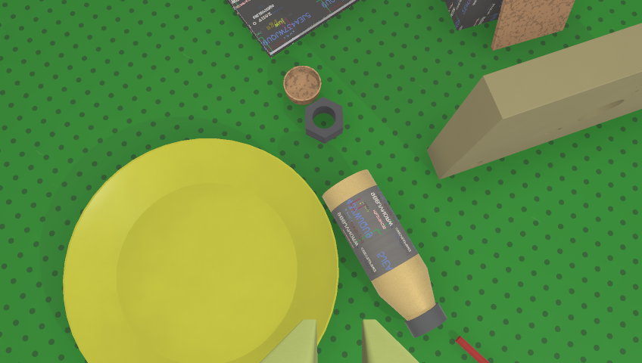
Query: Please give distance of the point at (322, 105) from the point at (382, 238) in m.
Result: 0.128
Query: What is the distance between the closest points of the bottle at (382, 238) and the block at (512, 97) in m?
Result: 0.054
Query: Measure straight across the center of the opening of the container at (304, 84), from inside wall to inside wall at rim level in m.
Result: 0.031
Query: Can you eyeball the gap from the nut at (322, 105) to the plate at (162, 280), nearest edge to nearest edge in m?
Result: 0.036
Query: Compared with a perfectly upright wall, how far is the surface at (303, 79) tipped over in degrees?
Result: 90
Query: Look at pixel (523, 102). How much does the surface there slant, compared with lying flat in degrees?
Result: 0
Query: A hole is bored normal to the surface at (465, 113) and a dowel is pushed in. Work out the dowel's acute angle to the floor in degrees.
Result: 0
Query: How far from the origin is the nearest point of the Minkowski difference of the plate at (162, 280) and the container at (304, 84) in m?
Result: 0.056
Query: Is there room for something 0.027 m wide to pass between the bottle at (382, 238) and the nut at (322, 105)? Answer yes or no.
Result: Yes.
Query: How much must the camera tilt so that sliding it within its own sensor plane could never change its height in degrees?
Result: 13
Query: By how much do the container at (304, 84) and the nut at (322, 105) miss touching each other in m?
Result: 0.005
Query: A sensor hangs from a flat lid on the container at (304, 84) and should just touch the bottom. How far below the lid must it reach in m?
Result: 0.010
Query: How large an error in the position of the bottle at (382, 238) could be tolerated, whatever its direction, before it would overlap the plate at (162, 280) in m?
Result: 0.004
